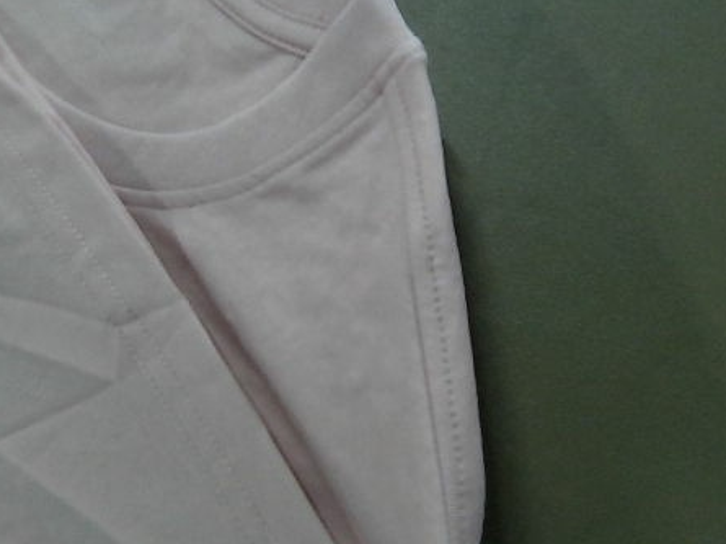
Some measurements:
Distance of point 686,129 from the lens in millimeters? Digits only.
190

Find the depth of point 69,144. (Unit: millimeters) Digits only.
213

What depth does the camera see point 349,67 at in millimeters? Digits only.
202

Point 407,510 vs point 128,173, which is nearer the lens?
point 407,510

Let me know the depth of point 646,427. (Unit: millimeters) Digits only.
188

How far back from the lens is point 697,425 in millimeters? Digits only.
186

